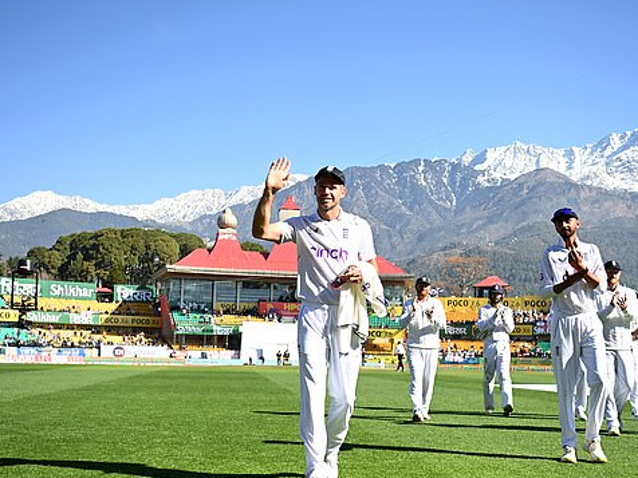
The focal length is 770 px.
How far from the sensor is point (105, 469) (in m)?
6.48

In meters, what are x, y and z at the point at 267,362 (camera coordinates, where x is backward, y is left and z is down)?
(-55.14, 3.70, 8.87)

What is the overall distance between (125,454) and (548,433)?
5811 millimetres

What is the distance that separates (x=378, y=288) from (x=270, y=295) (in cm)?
7276

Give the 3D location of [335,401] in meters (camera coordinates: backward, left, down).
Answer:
(-6.26, -0.14, 1.33)

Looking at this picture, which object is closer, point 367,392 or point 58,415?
point 58,415

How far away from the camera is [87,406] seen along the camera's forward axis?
1344 centimetres

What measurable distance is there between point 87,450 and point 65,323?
68.9 meters

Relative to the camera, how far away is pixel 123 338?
7048 centimetres

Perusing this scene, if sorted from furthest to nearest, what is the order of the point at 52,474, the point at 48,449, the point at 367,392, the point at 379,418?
the point at 367,392
the point at 379,418
the point at 48,449
the point at 52,474

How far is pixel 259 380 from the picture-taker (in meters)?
27.2

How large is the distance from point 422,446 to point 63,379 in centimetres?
1827

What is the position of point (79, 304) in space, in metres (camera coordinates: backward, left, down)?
(-76.93, 23.64, 6.52)

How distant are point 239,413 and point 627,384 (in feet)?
20.6

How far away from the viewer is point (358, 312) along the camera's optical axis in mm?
6305

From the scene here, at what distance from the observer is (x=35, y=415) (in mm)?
11318

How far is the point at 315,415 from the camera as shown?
5.98 meters

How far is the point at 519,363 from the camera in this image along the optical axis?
5832 cm

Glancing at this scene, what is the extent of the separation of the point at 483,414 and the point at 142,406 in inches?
241

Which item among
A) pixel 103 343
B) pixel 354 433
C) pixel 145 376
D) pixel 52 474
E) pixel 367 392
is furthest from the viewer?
pixel 103 343

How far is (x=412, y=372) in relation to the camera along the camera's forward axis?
12.4 meters

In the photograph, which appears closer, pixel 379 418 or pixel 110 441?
pixel 110 441

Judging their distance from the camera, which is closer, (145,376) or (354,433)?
(354,433)
